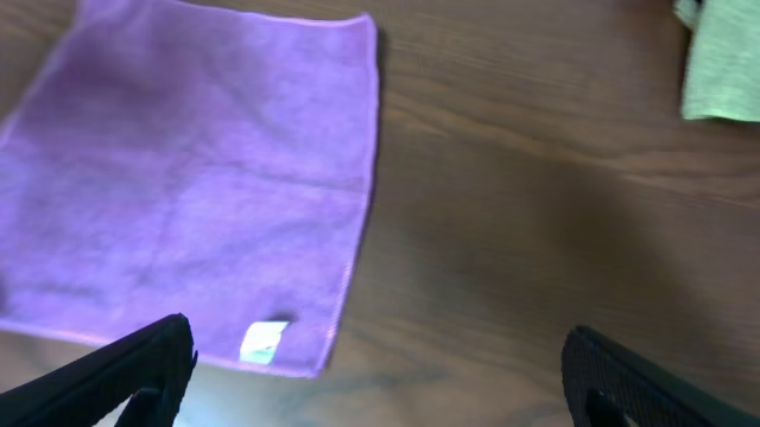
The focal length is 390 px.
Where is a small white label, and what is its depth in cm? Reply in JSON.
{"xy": [265, 331], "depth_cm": 25.8}
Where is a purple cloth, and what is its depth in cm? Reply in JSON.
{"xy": [188, 134], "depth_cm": 30.8}
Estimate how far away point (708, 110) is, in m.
0.31
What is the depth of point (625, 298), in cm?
27.9
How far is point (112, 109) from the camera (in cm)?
31.4
